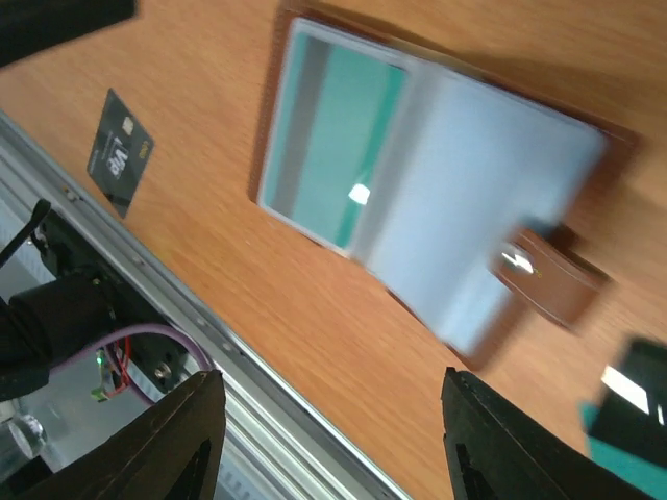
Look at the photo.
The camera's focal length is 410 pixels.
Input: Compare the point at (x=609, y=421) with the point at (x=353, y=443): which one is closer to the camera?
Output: point at (x=609, y=421)
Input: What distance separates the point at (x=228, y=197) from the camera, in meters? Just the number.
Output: 0.250
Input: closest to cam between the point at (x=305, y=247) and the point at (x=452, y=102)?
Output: point at (x=452, y=102)
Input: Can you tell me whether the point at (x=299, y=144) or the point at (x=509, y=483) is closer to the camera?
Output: point at (x=509, y=483)
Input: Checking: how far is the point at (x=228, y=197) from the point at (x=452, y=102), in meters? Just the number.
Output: 0.150
